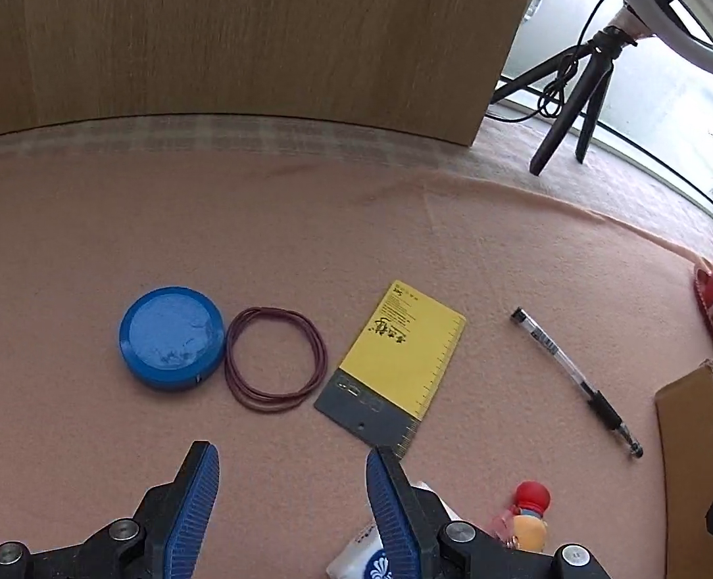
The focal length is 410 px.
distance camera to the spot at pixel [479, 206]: 305 mm.
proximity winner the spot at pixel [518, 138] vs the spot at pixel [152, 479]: The spot at pixel [152, 479].
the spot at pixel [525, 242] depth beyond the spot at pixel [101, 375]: 145 mm.
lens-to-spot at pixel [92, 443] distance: 138 mm.
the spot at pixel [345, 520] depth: 156 mm.
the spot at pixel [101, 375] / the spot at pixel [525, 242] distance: 300 mm.
